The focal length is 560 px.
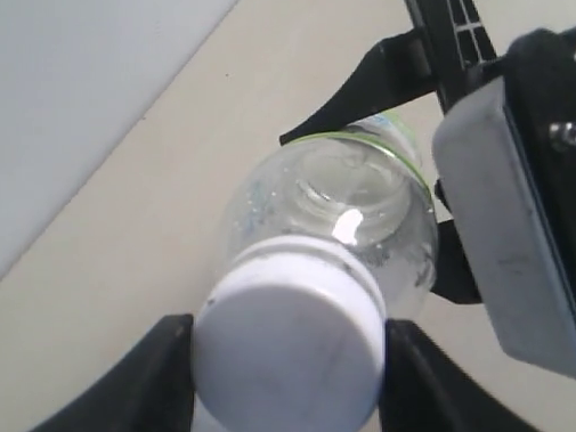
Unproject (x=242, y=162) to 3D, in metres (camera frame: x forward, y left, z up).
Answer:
(0.356, 0.029, 0.034)

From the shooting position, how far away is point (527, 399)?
0.933 ft

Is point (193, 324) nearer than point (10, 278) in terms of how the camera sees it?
Yes

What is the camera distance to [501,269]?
0.14 meters

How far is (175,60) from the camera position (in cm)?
38.5

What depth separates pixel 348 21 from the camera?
0.37 metres

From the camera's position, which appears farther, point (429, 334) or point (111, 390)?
point (429, 334)

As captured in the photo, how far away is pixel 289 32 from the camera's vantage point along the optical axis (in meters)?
0.38

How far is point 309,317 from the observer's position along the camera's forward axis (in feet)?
0.34

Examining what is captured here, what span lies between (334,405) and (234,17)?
1.101 ft

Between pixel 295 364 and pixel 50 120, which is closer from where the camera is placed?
pixel 295 364

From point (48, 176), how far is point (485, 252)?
28.9 cm

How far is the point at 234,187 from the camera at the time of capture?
0.35 meters

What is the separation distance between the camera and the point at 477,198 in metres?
0.13

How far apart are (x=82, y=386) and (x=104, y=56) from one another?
19.3cm

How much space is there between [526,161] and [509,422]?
0.211 ft

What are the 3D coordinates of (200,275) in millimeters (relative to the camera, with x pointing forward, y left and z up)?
(338, 53, -36)

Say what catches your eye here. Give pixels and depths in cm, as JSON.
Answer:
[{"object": "bottle cap", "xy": [290, 355], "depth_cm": 10.6}]
